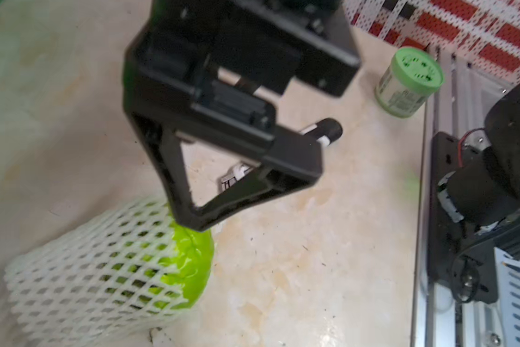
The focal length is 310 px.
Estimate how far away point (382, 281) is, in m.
0.289
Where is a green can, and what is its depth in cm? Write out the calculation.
Location: (412, 79)
Edges: (390, 65), (425, 100)
Size in pixels = sqrt((425 - 390)**2 + (100 - 65)**2) = 49 px
True size ~ 5.9 cm
Depth = focal length * true size / size in pixels = 310 * 5.9 / 49 = 37.3 cm
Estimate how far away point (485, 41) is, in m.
0.502
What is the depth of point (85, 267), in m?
0.190
